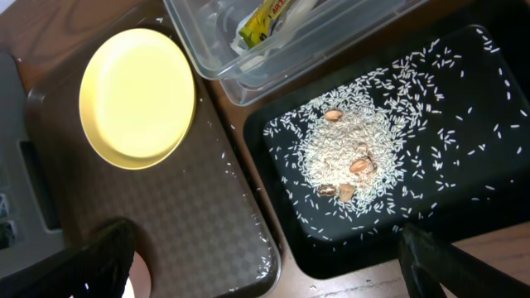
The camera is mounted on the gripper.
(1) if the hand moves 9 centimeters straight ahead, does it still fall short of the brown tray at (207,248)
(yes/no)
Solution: Yes.
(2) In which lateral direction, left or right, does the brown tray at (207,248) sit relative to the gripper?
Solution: Left.
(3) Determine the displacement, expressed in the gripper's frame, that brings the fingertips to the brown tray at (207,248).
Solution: Left 7.2 centimeters, down 18.9 centimeters, forward 18.7 centimeters.
